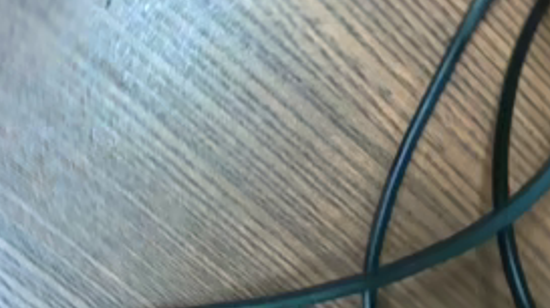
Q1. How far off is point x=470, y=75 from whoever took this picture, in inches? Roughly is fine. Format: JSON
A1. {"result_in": 6}

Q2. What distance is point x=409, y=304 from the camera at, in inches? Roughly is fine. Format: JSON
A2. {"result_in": 6}

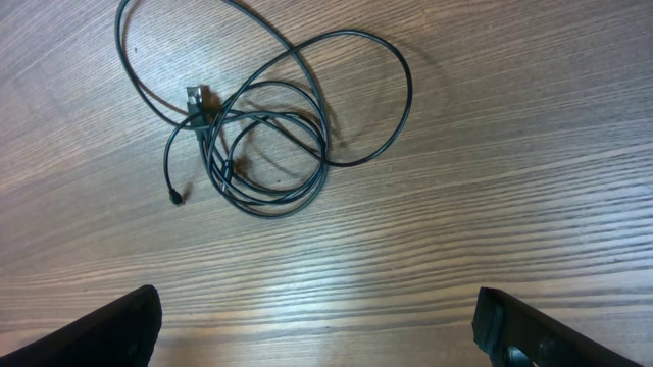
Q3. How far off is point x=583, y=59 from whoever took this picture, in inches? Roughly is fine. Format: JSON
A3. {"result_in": 9}

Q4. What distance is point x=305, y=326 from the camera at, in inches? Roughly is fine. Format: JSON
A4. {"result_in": 15}

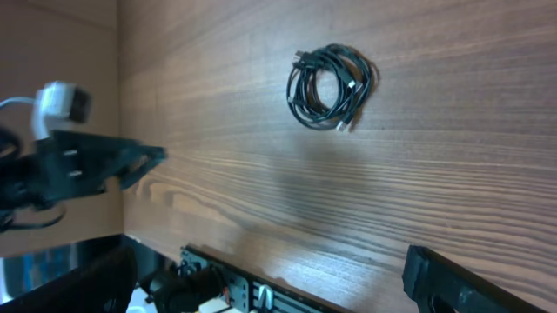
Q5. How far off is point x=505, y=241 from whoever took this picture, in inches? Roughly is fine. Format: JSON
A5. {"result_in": 11}

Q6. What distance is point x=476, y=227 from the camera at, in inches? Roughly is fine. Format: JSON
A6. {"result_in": 12}

